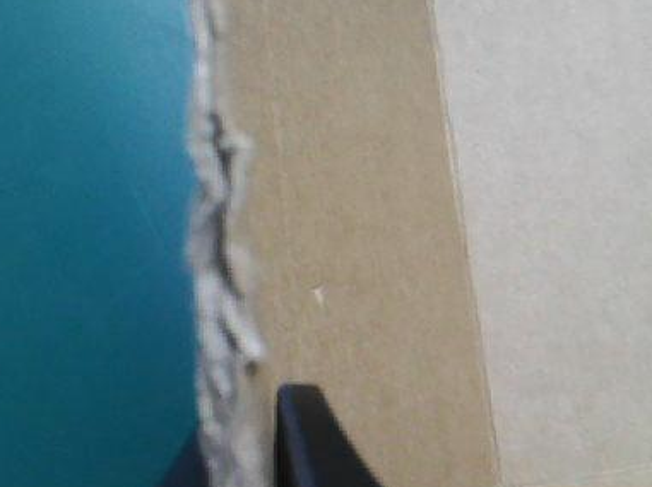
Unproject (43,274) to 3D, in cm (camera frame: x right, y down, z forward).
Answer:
(-13.4, 1.5, 39.6)

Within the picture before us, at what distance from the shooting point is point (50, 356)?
389 millimetres

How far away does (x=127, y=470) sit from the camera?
377 mm

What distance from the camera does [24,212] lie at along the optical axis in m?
0.40

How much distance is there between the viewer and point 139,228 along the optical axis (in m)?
0.40

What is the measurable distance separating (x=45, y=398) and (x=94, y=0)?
0.651 ft

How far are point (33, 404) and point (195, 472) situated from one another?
32.3 cm

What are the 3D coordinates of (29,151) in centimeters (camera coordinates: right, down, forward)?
(-14.6, -4.6, 40.8)

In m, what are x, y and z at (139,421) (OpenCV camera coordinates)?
(-0.084, 0.081, 0.381)

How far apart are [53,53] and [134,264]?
117 mm

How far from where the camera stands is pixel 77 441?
381 mm

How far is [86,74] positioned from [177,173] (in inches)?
2.78

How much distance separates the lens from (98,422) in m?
0.38

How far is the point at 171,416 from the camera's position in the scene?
0.38m

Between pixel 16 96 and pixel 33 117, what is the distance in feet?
0.05

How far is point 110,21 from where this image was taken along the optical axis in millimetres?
417

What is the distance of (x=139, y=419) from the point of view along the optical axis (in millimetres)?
381

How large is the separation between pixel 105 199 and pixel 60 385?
0.09 metres
